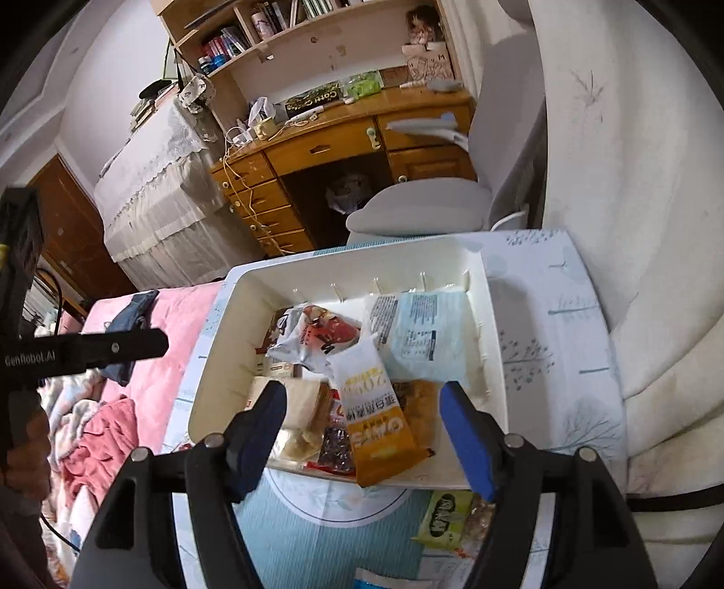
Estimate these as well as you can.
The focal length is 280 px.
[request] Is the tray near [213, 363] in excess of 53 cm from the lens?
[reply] no
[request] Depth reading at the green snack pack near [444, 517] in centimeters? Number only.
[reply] 19.4
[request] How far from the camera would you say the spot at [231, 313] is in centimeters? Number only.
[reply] 34.2
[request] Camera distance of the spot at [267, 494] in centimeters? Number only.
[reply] 26.7
